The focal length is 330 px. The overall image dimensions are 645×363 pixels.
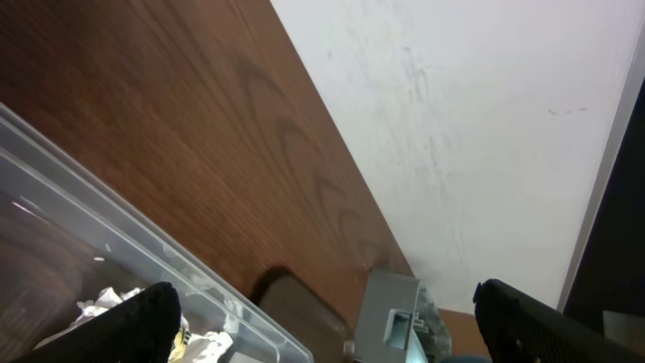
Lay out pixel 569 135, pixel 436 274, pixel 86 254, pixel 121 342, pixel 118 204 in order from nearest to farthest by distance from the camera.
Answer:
pixel 121 342 → pixel 86 254 → pixel 118 204 → pixel 569 135 → pixel 436 274

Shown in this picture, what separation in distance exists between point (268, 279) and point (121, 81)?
25.7 cm

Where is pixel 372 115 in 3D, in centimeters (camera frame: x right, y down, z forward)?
(7.1, -9.9, 48.8)

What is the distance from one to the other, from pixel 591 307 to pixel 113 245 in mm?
1046

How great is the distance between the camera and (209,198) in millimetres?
315

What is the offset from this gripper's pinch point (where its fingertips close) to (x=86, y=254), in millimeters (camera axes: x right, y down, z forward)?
(-161, 15, 124)

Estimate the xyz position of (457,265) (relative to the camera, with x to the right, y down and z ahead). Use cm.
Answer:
(33.5, 21.1, 82.4)

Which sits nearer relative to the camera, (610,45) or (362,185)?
(610,45)

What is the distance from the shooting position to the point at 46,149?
8.00 inches

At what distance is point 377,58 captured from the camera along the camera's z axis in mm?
408

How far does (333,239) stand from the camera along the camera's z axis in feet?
1.729

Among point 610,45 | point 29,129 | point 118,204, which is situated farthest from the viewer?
point 610,45

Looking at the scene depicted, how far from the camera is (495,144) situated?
1.525 feet

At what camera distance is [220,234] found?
326mm

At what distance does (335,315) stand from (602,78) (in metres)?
0.465

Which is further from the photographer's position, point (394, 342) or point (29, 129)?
point (394, 342)

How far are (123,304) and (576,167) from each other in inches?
21.93

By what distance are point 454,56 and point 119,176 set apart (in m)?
0.360

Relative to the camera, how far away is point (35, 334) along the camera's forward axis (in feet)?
0.645

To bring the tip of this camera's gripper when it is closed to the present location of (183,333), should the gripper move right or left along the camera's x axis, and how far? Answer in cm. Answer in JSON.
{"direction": "left", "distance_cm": 10.3}

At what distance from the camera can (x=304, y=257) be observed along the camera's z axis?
458 mm

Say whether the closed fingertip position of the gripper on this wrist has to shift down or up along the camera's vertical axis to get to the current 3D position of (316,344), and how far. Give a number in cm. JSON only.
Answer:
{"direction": "down", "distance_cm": 20.7}

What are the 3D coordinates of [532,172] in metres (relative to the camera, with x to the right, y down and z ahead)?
(0.312, -0.014, 0.488)

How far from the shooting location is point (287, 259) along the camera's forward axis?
0.423m

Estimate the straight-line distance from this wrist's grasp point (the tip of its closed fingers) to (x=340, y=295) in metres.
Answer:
0.483

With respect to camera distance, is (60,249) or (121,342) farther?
(60,249)

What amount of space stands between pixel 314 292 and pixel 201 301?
22.0 centimetres
